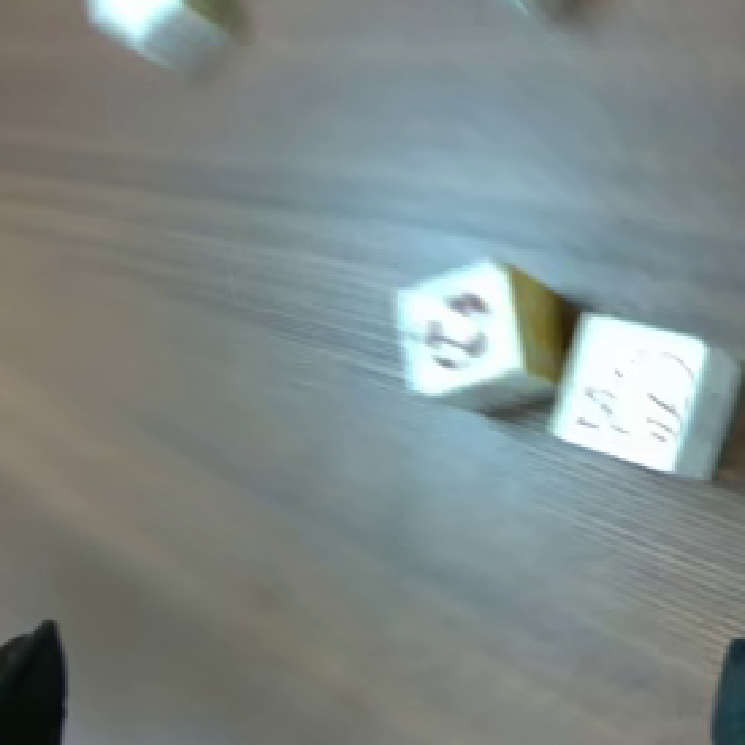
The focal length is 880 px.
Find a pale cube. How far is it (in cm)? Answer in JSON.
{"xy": [654, 383], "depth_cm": 19.9}
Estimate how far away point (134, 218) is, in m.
0.362
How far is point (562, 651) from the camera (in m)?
0.230
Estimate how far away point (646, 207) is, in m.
0.238
